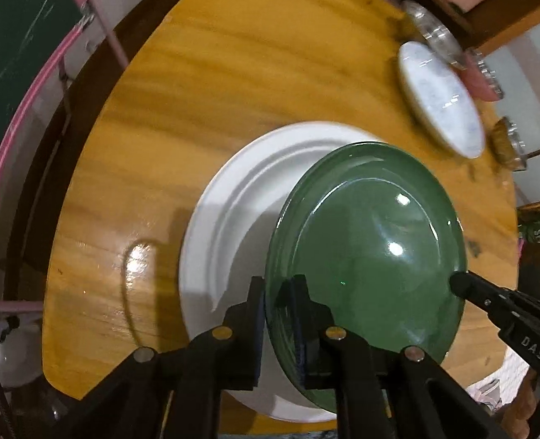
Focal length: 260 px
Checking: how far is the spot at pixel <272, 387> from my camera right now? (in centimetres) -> ~14.4cm
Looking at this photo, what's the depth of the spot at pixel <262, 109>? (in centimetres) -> ~19.0cm
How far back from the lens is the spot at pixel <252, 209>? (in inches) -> ~6.5in
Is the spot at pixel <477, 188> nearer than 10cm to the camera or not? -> no
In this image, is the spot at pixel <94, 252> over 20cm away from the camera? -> no
